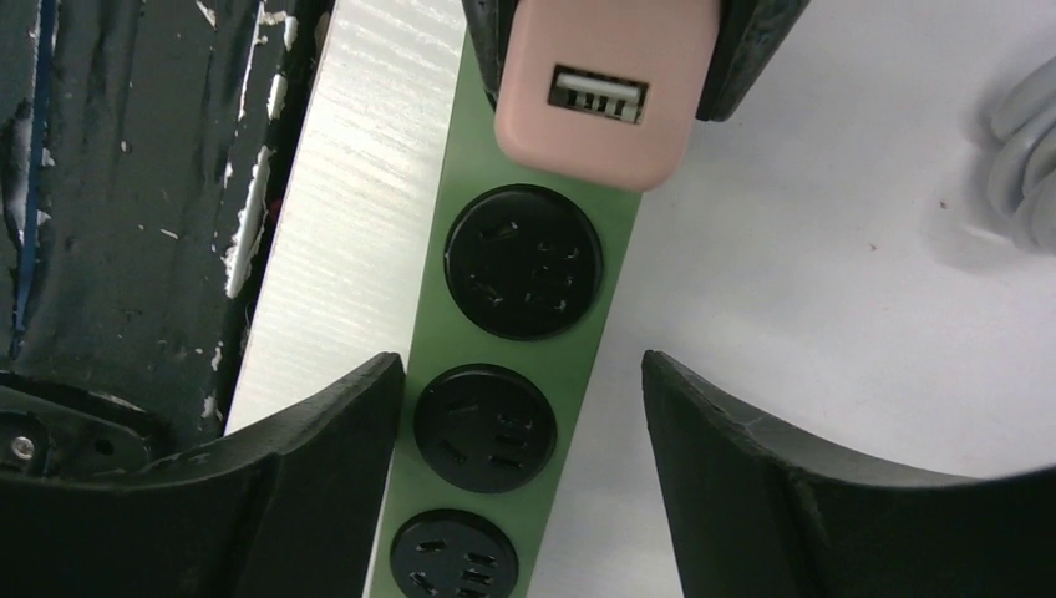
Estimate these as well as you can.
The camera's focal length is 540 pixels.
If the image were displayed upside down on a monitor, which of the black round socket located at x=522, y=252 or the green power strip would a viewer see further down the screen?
The black round socket.

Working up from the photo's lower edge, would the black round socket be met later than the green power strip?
Yes.

